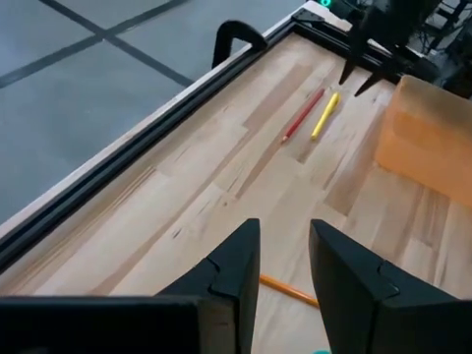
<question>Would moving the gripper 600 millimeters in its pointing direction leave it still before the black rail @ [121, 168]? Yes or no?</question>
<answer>No.</answer>
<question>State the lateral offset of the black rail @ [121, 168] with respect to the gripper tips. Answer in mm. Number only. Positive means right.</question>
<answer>-187</answer>
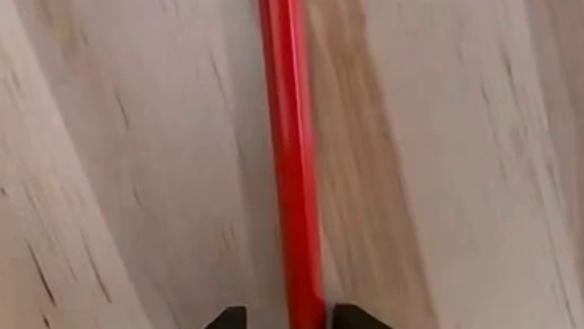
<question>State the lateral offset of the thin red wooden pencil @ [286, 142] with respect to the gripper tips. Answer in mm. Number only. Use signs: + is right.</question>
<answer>-3</answer>
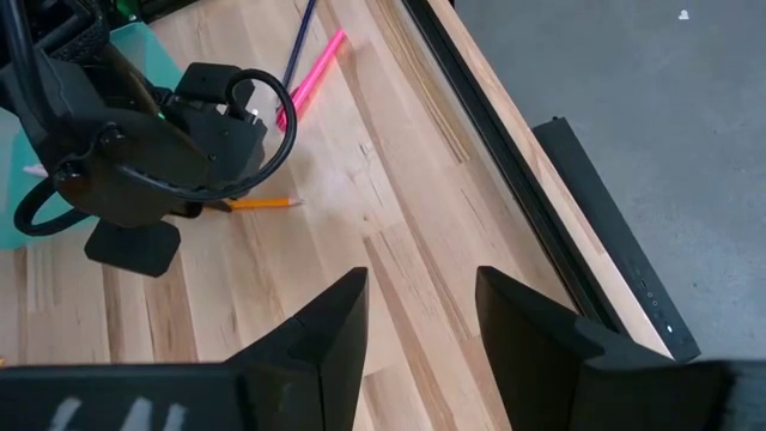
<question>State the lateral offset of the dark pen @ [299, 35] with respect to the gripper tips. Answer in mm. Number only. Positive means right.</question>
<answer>-119</answer>
